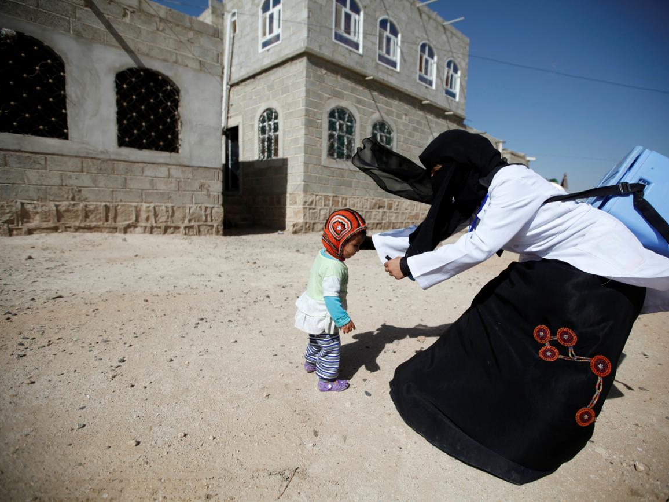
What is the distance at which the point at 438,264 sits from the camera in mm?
2008

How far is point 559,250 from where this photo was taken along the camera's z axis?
191cm

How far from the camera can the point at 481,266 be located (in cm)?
730

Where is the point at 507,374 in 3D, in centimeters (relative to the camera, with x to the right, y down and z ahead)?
(91, 65, 192)

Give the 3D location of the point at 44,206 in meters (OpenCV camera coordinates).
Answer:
(-5.11, -0.79, 6.70)

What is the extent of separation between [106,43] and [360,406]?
815 cm

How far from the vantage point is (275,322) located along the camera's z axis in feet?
12.1

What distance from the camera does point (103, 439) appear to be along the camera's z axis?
1957 mm

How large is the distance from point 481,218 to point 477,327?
65 cm

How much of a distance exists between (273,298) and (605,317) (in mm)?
3354

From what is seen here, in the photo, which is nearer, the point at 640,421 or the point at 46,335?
the point at 640,421

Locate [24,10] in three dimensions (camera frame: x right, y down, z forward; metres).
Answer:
(-5.18, -4.01, 6.34)

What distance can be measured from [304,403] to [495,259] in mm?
6898

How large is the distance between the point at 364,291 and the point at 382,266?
162cm

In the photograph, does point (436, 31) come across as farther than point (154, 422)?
Yes

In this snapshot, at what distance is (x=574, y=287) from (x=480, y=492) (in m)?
1.09

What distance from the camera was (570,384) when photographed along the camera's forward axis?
178 centimetres

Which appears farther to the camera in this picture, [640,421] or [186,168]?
[186,168]

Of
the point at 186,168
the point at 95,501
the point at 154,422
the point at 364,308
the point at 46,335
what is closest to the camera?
the point at 95,501

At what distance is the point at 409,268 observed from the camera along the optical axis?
2.12m

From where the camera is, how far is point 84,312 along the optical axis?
363 centimetres

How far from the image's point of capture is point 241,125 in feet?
41.6

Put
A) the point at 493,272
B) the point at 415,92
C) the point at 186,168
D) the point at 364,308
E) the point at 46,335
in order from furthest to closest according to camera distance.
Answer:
the point at 415,92
the point at 186,168
the point at 493,272
the point at 364,308
the point at 46,335
